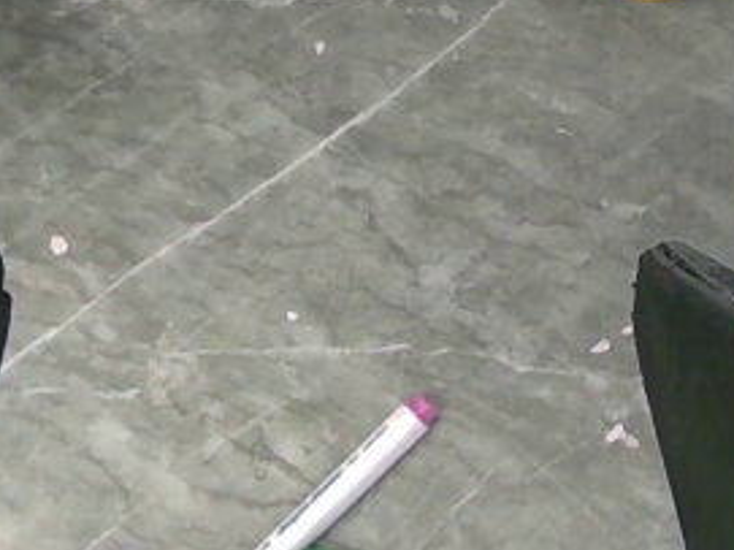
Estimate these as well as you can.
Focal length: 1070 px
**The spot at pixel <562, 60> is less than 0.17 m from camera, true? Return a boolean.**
False

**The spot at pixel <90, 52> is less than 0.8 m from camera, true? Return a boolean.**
True

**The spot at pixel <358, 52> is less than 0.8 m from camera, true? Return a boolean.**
True

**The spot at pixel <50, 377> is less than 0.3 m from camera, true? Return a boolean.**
False

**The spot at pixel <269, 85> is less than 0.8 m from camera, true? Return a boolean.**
True

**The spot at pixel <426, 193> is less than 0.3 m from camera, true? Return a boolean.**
False

